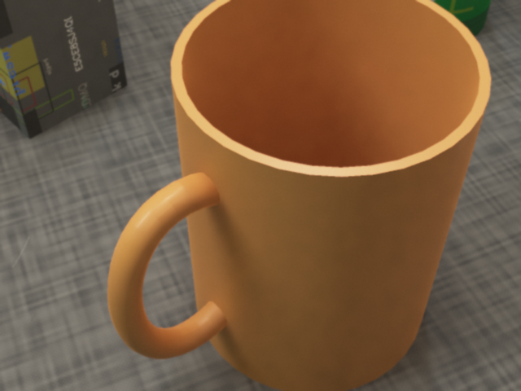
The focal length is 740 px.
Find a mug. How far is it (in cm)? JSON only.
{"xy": [299, 231], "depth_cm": 19.9}
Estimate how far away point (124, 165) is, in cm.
34.3
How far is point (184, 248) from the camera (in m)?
0.311
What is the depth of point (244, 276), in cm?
22.5
